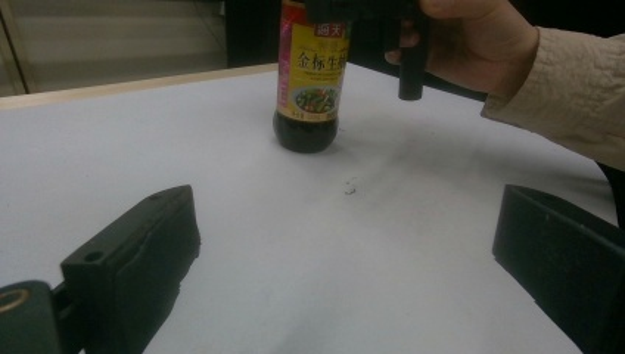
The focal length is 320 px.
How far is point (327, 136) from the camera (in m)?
0.311
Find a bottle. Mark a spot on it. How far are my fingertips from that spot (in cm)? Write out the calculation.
Where the fingertips would meet: at (339, 198), depth ≈ 11.4 cm
Bottle: at (313, 42), depth ≈ 25.5 cm
Ahead = object depth - fingertip depth = 25.5 - 11.4 = 14.1 cm
Right of the fingertips ≈ -0.9 cm
Down from the fingertips ≈ -11.6 cm
Total distance = √(ahead² + right² + down²) = √(14.1² + (-0.9)² + (-11.6)²) = 18.3 cm
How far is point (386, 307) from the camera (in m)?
0.177
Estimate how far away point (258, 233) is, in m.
0.214
